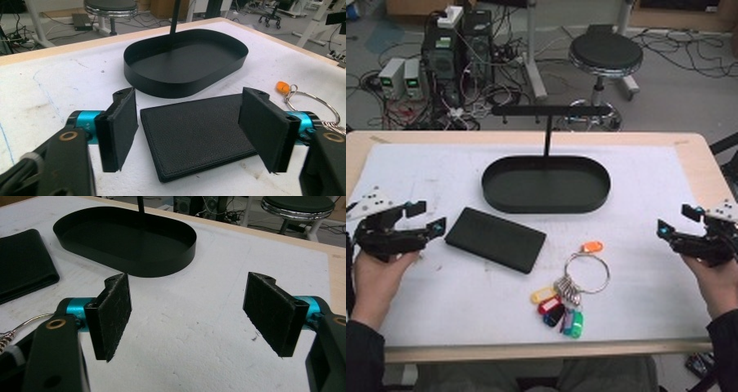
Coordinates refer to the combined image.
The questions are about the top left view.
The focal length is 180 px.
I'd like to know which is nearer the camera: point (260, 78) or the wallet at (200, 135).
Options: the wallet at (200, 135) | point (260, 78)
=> the wallet at (200, 135)
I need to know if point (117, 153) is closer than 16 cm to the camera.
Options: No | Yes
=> Yes
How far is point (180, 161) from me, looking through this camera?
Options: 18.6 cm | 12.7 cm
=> 18.6 cm
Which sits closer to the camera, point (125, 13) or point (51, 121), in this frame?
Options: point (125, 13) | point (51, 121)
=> point (51, 121)
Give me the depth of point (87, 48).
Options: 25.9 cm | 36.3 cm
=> 36.3 cm
